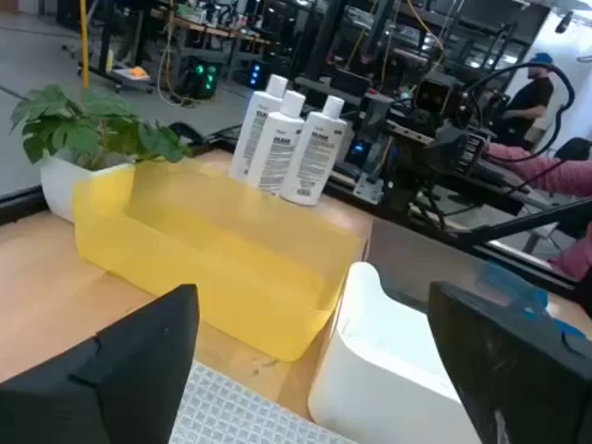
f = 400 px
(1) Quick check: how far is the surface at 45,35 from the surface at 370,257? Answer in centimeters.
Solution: 594.9 centimeters
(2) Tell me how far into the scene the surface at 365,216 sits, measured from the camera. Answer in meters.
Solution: 0.745 meters
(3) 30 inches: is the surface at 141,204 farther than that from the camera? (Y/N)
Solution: N
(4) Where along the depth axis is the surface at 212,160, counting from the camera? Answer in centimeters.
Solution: 72.3 centimeters
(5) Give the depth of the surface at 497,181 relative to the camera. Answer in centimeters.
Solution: 114.0 centimeters
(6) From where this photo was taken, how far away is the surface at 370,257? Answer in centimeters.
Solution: 59.2 centimeters
